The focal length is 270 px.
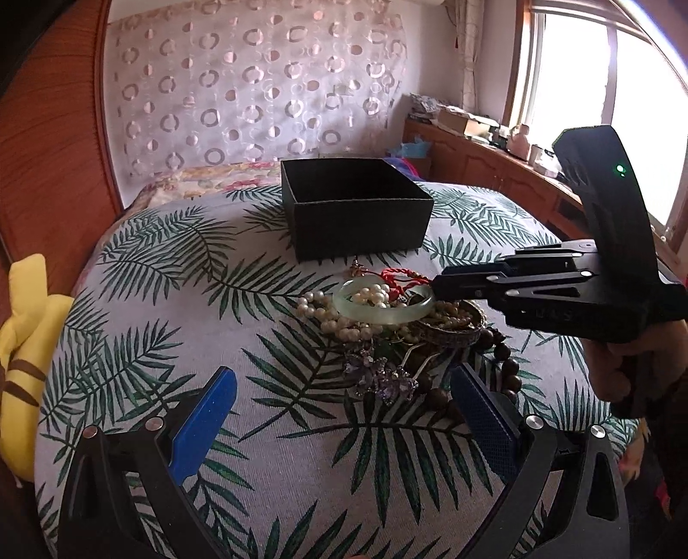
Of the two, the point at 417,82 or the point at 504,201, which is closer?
the point at 504,201

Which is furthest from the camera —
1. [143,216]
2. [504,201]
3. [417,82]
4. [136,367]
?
[417,82]

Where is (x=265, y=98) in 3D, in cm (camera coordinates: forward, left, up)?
(149.7, 57.0, 142.9)

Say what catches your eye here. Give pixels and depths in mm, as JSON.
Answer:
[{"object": "black box", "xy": [357, 207], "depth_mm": 202}]

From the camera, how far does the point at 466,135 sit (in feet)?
4.642

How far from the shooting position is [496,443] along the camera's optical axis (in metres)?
0.064

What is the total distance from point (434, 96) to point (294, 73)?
1.237 m

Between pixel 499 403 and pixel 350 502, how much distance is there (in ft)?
0.288

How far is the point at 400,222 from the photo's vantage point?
0.227 metres

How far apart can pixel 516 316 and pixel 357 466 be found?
0.111 meters

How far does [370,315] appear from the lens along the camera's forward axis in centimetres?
15.7

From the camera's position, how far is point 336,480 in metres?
0.110

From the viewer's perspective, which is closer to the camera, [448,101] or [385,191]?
[385,191]

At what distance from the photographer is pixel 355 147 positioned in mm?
1963

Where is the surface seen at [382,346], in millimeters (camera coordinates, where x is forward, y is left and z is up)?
(156, -23, -32)

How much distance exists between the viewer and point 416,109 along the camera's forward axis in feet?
5.897

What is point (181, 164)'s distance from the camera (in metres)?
1.593

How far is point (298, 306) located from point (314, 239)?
0.059m
